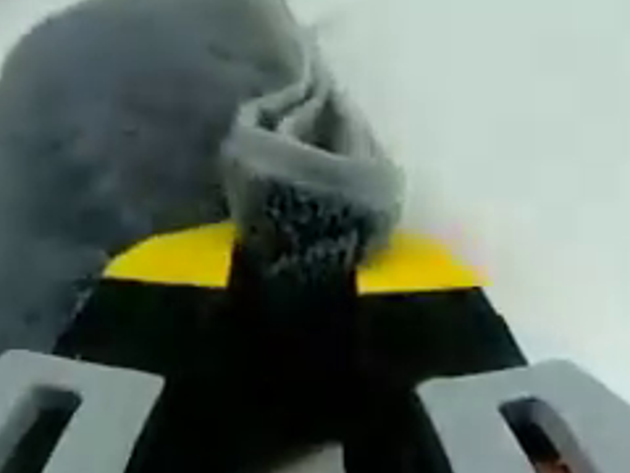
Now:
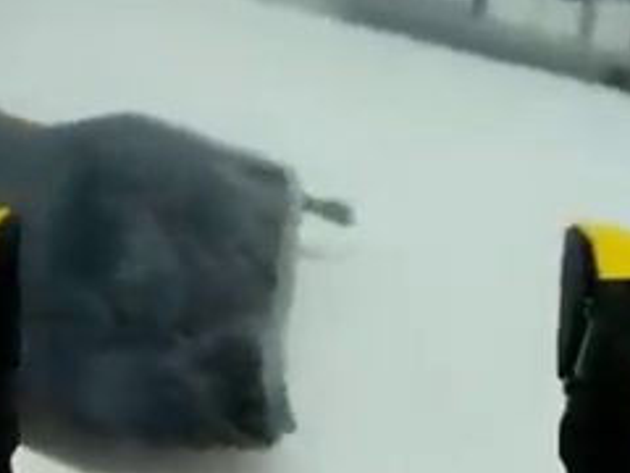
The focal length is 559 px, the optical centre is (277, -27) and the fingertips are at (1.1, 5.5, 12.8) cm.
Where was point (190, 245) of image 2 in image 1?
[163, 83]
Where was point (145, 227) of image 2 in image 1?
[108, 112]
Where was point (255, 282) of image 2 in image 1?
[257, 75]
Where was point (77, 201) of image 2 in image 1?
[34, 150]
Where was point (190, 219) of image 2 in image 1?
[146, 61]
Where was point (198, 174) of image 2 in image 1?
[129, 20]
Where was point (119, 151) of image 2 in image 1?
[42, 64]
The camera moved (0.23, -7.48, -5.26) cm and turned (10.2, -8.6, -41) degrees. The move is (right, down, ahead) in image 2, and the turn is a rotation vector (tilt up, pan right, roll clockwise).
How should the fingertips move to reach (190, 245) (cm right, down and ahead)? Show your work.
In image 1: (163, 83)
Lens distortion: too large to triangulate
Depth by eye: about 20.5 cm
Right of the camera: about -3.5 cm
Down from the camera: about 11.0 cm
Offset = (right, down, depth) - fingertips = (-3.5, 11.0, 20.5) - (1.1, 5.5, 12.8) = (-4.6, 5.5, 7.7) cm
Would closing now pinch that exact spot? no
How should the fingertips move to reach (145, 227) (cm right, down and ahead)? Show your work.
In image 1: (108, 112)
Lens distortion: too large to triangulate
Depth by eye: about 20.8 cm
Right of the camera: about -5.4 cm
Down from the camera: about 10.4 cm
Offset = (right, down, depth) - fingertips = (-5.4, 10.4, 20.8) - (1.1, 5.5, 12.8) = (-6.5, 4.9, 8.0) cm
Would closing now pinch that exact spot? no
